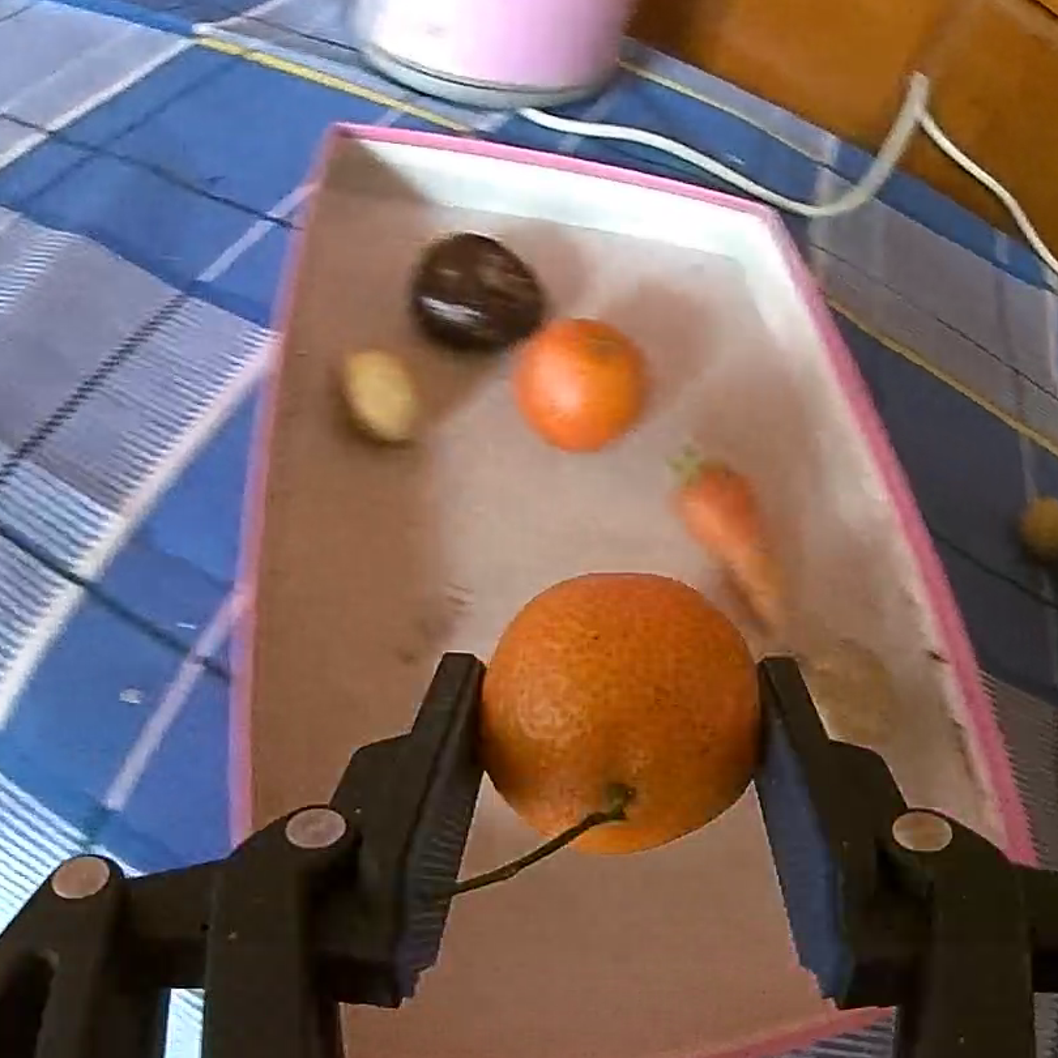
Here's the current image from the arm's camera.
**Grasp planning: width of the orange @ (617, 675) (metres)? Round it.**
0.04 metres

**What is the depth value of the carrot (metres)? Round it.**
0.23 metres

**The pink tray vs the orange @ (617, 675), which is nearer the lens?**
The orange

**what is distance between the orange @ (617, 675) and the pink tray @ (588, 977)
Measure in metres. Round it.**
0.10 metres

